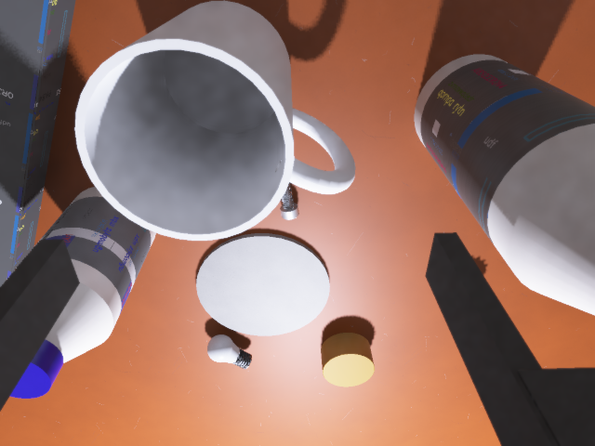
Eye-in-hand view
Prompt: At what distance from the camera does the mug at [201, 126] appear?
Response: 252 mm

Prompt: Guess how far the coaster at [263, 284] is from the lens.
Response: 324 mm

Prompt: Tell me the distance from the camera to the cylinder at [347, 360].
Response: 347 mm

Prompt: distance between the coaster at [263, 284] and the cylinder at [347, 360]?
Response: 98 mm

Prompt: i need the depth for the bottle at [519, 168]
Response: 148 mm

Prompt: I want to know how far the bolt at [288, 205] is from the camera.
Response: 279 mm

Prompt: So how far away from us is the bulb at [228, 351] in this picture?
Response: 345 mm

